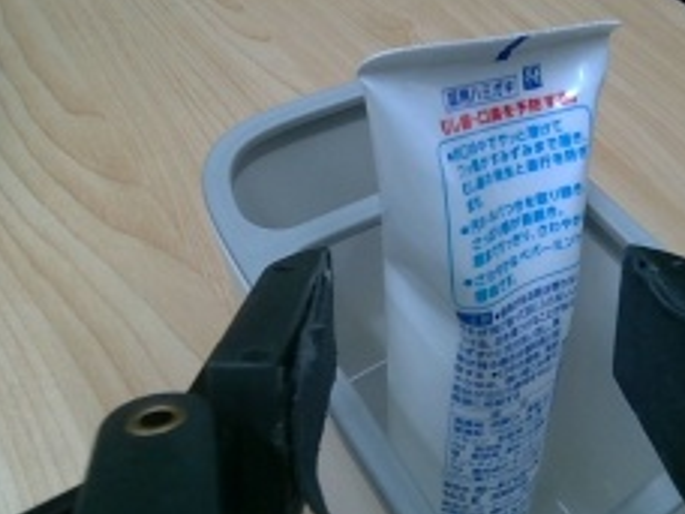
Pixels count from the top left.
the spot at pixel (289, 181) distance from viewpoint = 158 millimeters
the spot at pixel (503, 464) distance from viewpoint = 133 millimeters
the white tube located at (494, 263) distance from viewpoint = 100 millimeters
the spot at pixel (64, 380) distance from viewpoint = 242 millimeters
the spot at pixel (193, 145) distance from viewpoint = 313 millimeters
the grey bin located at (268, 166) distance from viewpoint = 153 millimeters
